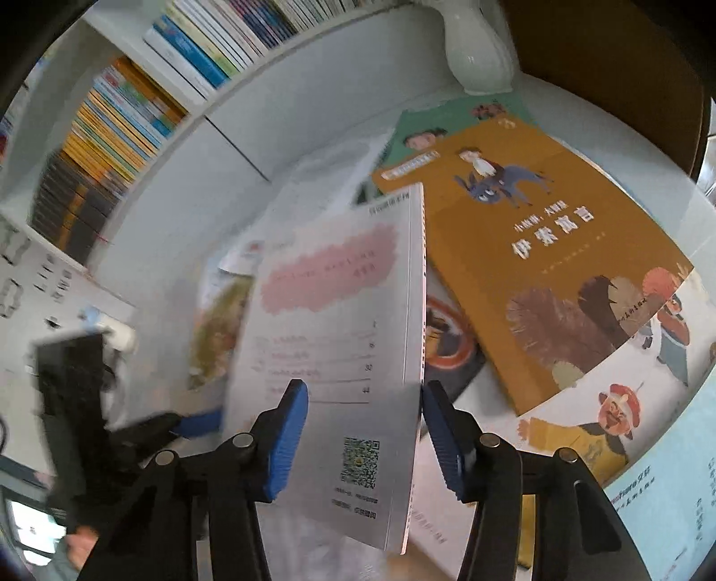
pixel (225, 384) vs pixel (284, 532) farther	pixel (225, 384)
pixel (474, 127) vs pixel (214, 153) farther	pixel (214, 153)
pixel (267, 190) vs pixel (324, 367) farther	pixel (267, 190)
pixel (336, 547) range from camera (cm)	12
pixel (284, 532) to pixel (474, 127) dist (cm)	37
